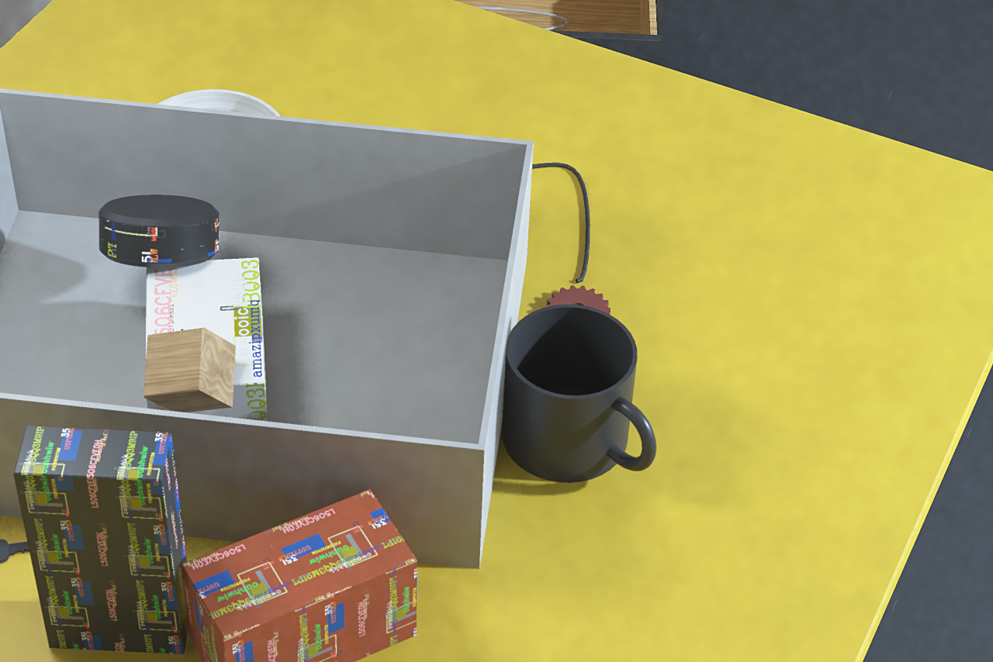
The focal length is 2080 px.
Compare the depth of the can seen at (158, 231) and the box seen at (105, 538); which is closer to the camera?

the box

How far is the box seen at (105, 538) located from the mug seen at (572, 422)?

1.1 ft

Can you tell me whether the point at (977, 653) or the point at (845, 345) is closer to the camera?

the point at (845, 345)

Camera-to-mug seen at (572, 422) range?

4.6 ft

